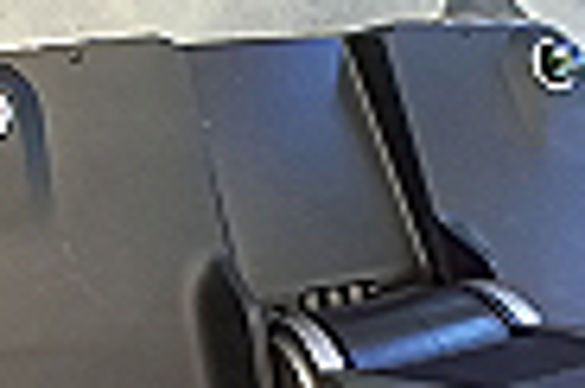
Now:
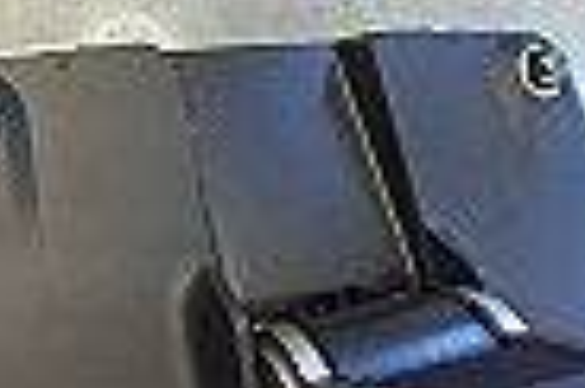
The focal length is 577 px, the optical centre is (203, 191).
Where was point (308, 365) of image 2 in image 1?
[321, 353]
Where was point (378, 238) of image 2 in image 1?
[390, 232]
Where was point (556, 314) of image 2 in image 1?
[570, 307]
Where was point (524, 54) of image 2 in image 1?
[537, 47]
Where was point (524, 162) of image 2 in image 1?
[537, 155]
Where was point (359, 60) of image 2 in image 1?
[371, 54]
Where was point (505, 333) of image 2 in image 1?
[519, 324]
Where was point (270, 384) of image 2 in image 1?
[282, 372]
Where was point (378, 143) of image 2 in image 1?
[390, 138]
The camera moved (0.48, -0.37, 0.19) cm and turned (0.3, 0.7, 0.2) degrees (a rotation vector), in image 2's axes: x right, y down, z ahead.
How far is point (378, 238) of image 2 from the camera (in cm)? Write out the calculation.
In image 1: (390, 232)
Lens distortion: small
Without the rotation = (390, 232) rotated by (-0.3, -0.7, -0.2) degrees = (382, 234)
Disparity in x = 382 - 378 = 4 px, too small to triangulate
Depth ≈ 51.8 cm
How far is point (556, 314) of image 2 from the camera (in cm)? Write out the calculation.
In image 1: (570, 307)
Lens distortion: small
Without the rotation = (570, 307) rotated by (-0.3, -0.7, -0.2) degrees = (561, 308)
Disparity in y = 308 - 314 = -6 px, too small to triangulate
Depth ≈ 51.8 cm
